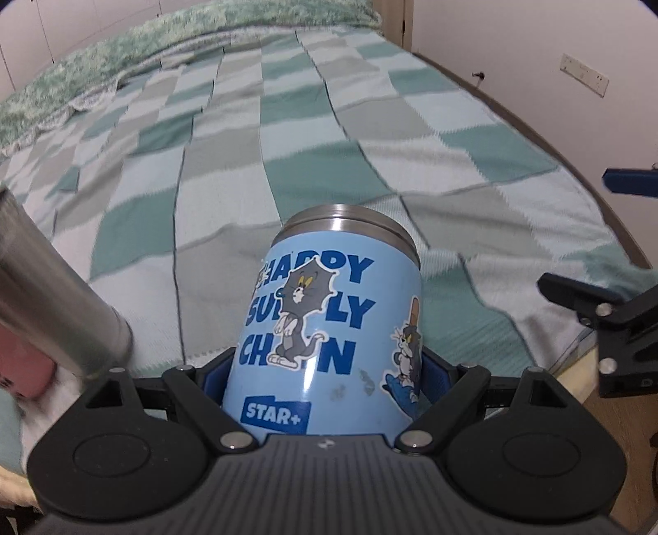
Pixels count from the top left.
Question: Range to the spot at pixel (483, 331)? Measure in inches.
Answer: About 6.8 inches.

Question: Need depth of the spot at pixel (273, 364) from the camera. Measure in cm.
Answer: About 9.8 centimetres.

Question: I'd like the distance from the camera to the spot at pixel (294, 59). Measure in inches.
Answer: About 20.7 inches.

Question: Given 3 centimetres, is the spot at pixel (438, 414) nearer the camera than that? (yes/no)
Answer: No.

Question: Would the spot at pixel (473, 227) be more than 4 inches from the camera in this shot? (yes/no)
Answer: Yes.

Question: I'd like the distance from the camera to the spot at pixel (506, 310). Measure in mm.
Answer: About 182 millimetres.

